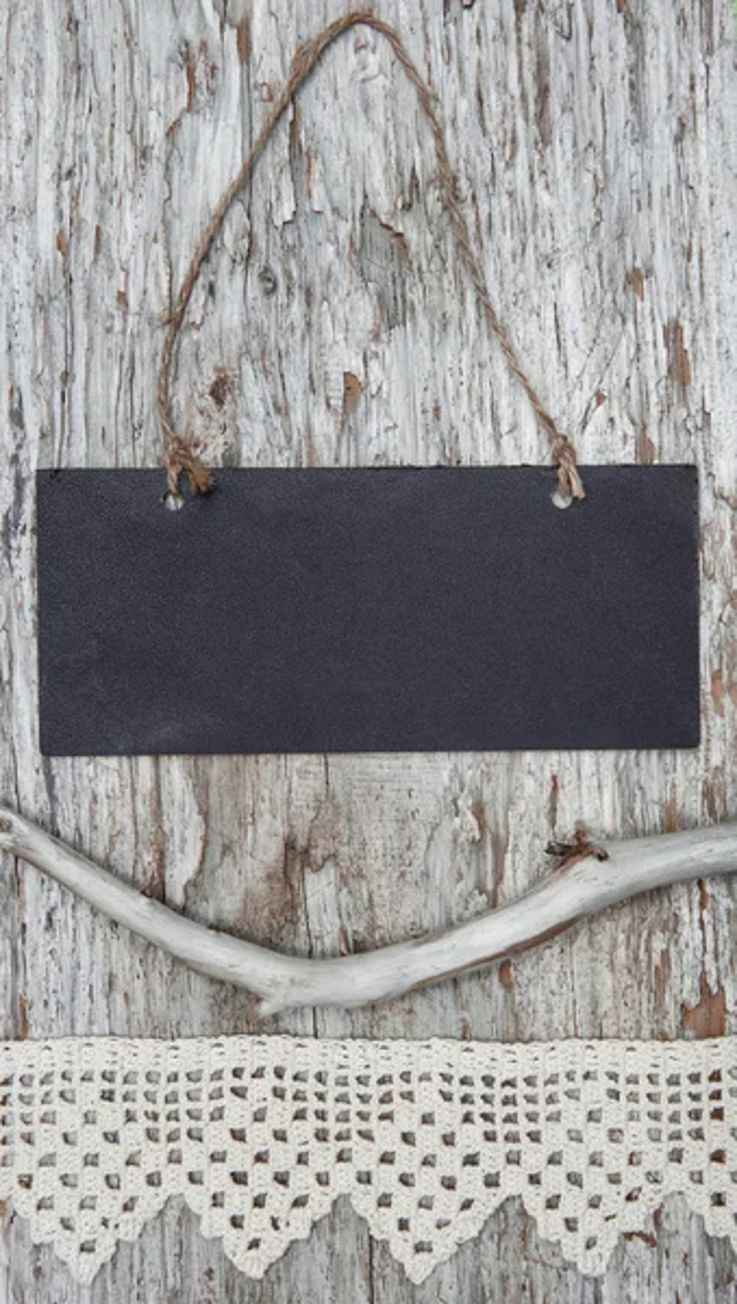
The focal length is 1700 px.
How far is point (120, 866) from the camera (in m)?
0.52
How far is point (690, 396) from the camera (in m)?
0.52
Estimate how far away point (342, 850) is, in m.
0.52
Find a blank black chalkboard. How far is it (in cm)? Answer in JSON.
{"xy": [370, 609], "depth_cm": 51.5}
